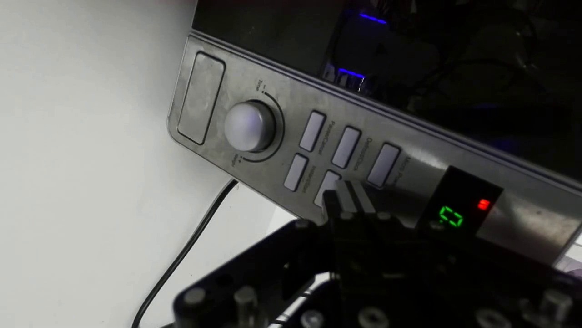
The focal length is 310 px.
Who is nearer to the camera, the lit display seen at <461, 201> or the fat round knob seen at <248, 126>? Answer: The lit display is closest.
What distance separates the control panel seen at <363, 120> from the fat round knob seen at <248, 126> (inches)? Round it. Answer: About 3 inches, straight-line.
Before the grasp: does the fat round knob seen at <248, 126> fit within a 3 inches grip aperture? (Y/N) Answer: Y.
